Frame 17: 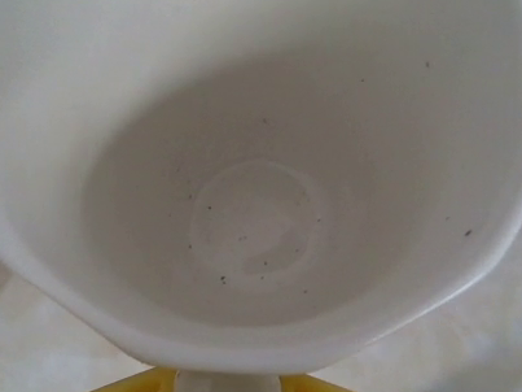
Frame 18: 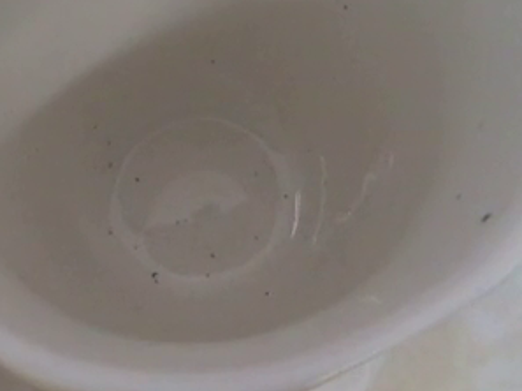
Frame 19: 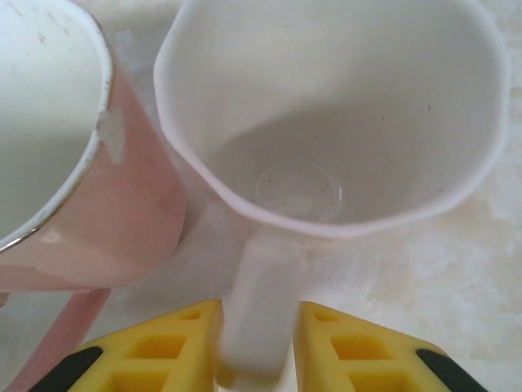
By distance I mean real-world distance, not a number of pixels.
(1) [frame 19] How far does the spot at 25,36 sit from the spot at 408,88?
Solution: It's about 120 millimetres.
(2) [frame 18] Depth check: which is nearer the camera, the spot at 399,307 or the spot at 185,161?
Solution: The spot at 399,307, by the look of it.
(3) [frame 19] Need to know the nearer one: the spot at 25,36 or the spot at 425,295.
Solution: That would be the spot at 25,36.
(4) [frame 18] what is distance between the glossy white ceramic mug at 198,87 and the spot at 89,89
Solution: About 28 millimetres.
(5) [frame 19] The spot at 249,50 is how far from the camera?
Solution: The depth is 98 millimetres.
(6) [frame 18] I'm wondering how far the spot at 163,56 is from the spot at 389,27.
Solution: Best guess: 51 millimetres.
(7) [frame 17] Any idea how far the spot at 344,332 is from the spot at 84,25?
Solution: Somewhere around 72 millimetres.
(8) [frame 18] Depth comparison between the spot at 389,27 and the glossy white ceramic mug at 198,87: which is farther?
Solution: I think the glossy white ceramic mug at 198,87.
